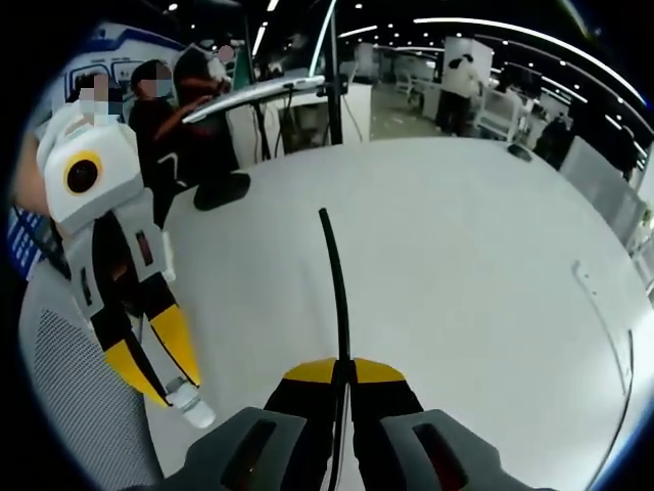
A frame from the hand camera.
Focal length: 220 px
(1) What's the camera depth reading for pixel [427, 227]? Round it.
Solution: 10 inches
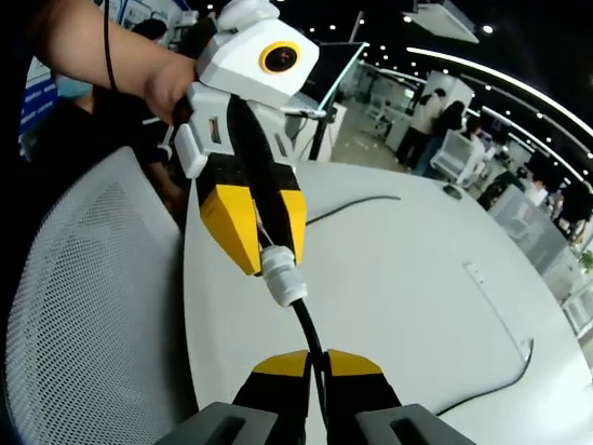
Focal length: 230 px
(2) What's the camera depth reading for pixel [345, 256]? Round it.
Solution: 15 inches
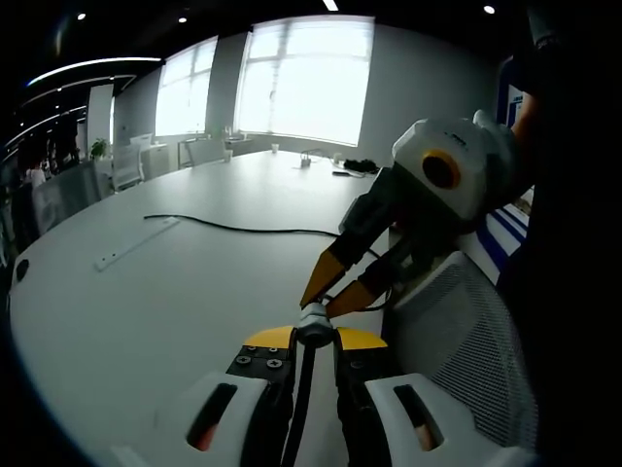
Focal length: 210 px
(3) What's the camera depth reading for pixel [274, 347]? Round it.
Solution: 3 inches
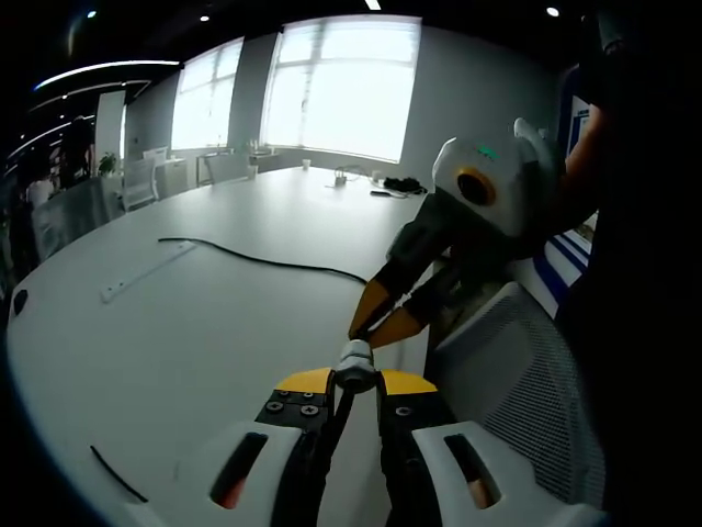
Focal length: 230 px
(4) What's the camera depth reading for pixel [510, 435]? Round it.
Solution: 6 inches
